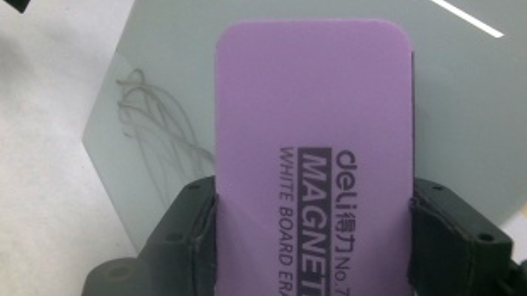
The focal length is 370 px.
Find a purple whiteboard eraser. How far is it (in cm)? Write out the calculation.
Position in the image: (315, 128)
Endpoints: (218, 203), (407, 203)
Apparent size = 407 − 218 = 189 px
Physical size ≈ 4.4 cm
Depth = focal length × physical size ÷ apparent size = 370 × 4.4 ÷ 189 = 8.6 cm
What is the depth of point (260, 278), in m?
0.088
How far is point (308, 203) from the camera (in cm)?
8.7
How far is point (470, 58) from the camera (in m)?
0.108
